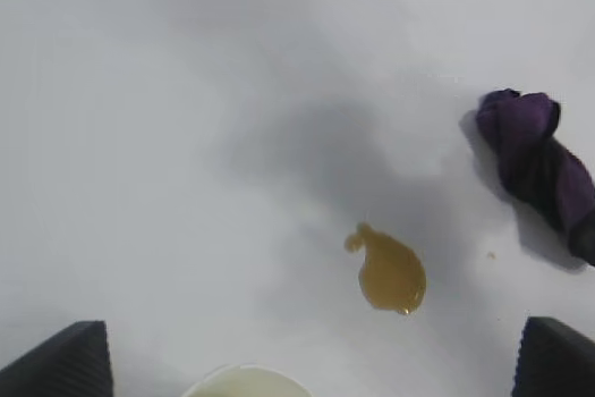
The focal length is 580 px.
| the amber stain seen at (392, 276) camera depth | 35 cm |
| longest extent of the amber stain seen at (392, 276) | 6 cm |
